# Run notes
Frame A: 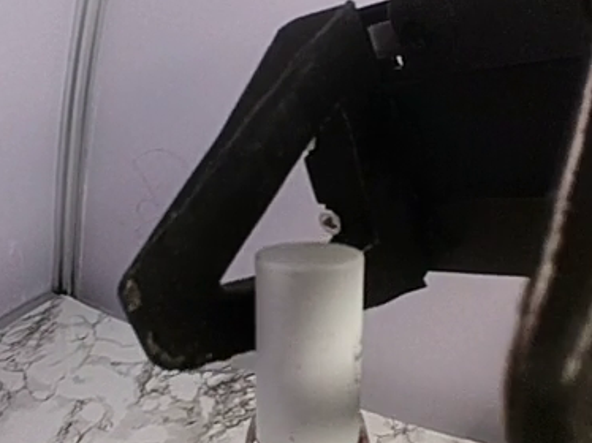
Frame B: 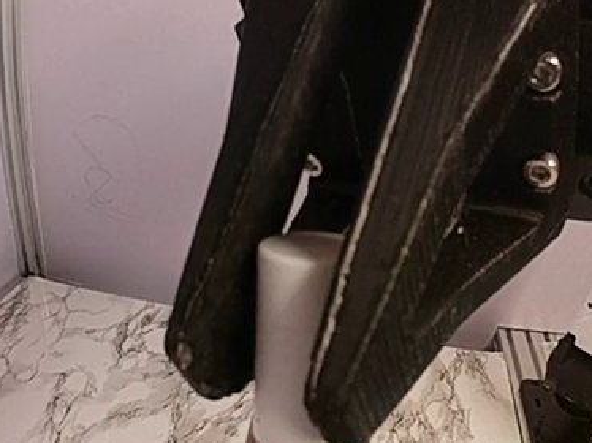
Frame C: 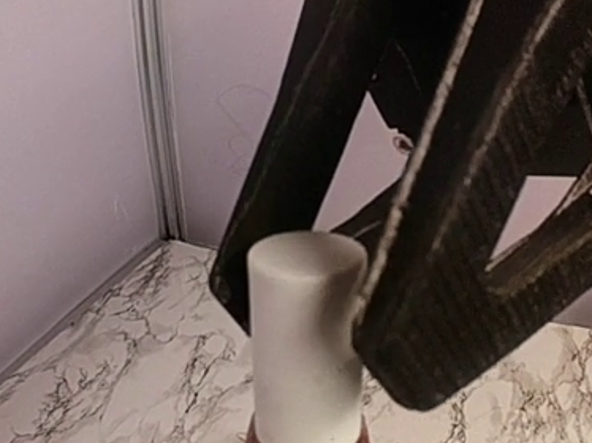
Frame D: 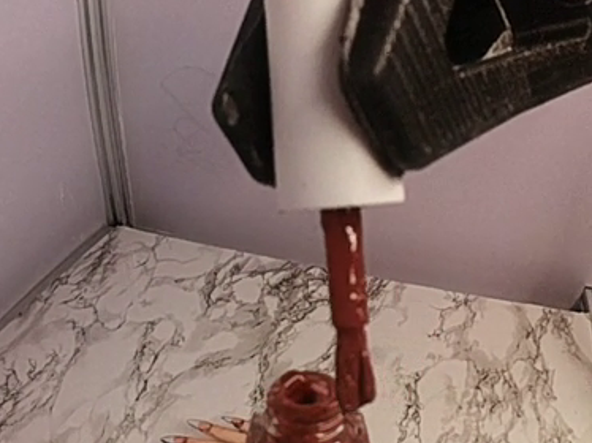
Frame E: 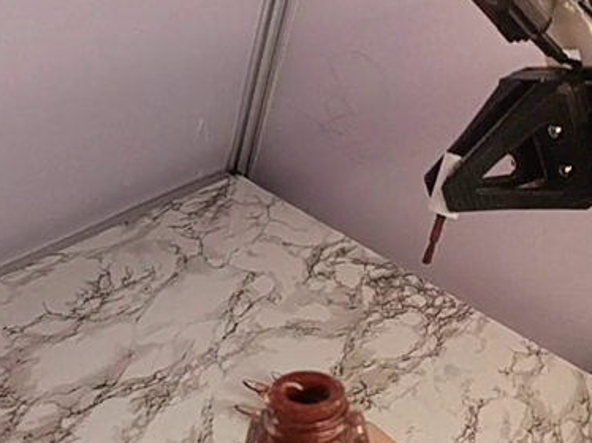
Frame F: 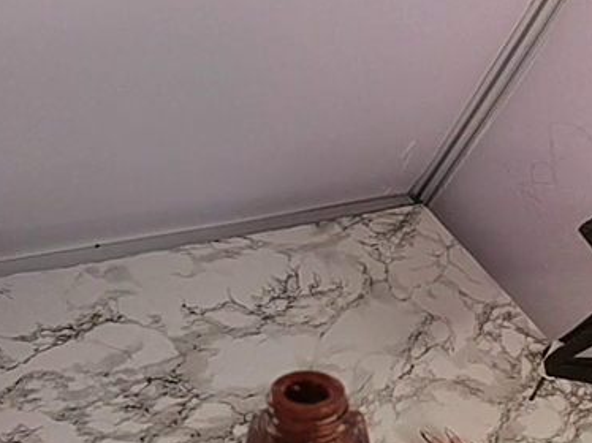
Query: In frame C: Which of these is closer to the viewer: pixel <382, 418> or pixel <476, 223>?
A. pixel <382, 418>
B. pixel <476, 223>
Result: B
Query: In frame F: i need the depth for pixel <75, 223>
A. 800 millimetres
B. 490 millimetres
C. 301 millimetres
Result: B
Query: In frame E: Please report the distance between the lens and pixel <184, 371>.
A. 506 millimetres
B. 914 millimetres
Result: A
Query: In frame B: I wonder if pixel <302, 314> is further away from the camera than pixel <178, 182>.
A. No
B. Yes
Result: A
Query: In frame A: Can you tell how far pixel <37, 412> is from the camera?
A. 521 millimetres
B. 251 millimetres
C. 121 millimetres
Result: A
